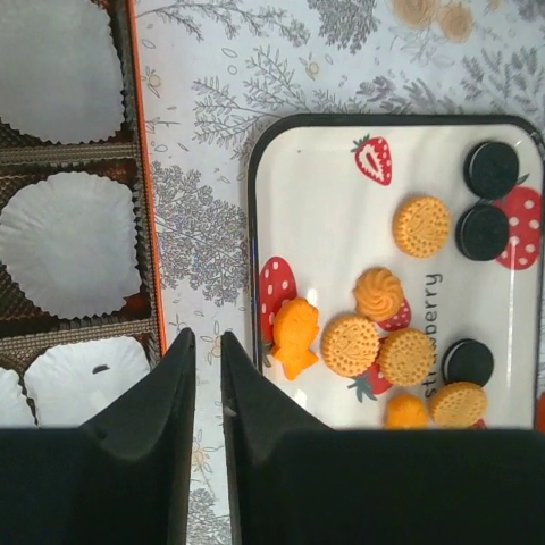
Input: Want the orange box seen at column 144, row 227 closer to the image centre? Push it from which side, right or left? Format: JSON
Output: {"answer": "left"}
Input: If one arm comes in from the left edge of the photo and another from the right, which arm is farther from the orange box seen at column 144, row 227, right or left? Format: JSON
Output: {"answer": "right"}
